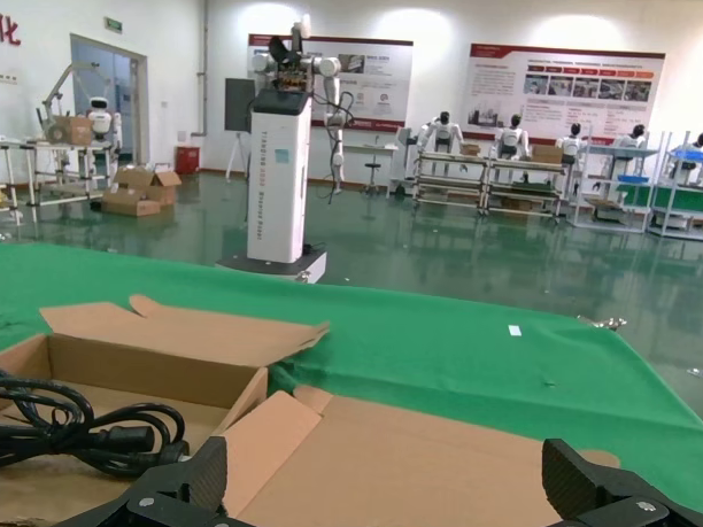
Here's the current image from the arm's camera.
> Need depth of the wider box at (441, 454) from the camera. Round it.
about 0.4 m
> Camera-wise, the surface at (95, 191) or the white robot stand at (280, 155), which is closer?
the white robot stand at (280, 155)
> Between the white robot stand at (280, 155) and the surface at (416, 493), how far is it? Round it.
about 2.3 m
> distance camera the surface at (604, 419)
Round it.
about 0.5 m
